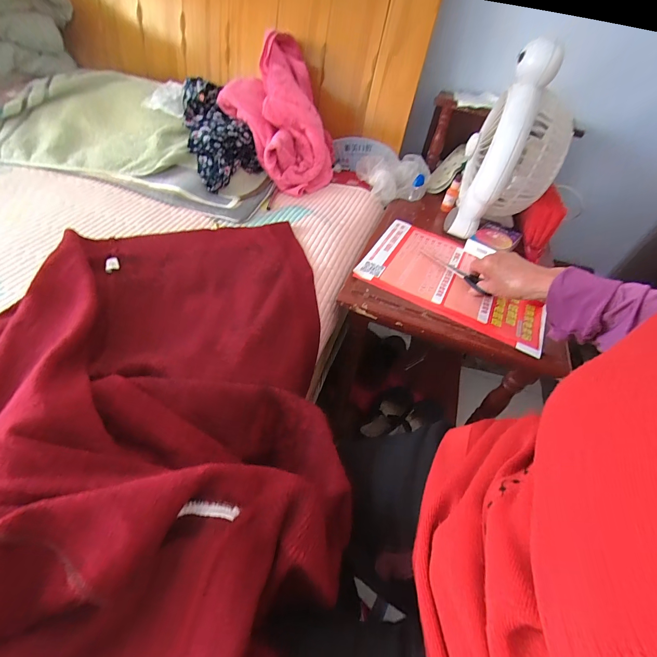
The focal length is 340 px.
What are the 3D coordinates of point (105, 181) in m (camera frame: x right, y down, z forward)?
(-0.428, -0.282, 0.650)

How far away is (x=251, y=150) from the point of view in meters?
0.705

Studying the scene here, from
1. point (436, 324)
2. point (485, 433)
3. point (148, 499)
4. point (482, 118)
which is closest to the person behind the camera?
point (148, 499)

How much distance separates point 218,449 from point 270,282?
259 millimetres

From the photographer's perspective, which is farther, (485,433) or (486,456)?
(485,433)

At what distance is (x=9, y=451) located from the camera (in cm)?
24.2

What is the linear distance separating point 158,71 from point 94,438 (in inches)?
41.19

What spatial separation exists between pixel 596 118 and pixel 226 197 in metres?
0.713

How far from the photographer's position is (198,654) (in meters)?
0.210

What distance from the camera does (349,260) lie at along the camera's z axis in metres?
0.591

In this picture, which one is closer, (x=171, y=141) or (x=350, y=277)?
(x=350, y=277)

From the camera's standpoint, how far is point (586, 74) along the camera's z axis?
546mm

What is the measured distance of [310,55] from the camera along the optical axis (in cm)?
82.6

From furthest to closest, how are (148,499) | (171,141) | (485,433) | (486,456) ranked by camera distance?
(171,141) → (485,433) → (486,456) → (148,499)

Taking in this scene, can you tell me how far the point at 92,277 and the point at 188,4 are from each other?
0.743 m

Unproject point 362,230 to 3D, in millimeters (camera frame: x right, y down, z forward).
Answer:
(64, -188, 649)

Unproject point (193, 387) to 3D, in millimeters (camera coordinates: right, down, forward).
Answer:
(-134, 58, 336)

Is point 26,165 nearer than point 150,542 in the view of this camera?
No

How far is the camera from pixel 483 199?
565 millimetres

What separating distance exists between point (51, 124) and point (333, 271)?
2.247ft

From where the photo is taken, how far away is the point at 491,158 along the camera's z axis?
1.813 feet

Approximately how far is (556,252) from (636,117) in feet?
1.000

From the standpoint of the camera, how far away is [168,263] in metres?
0.515
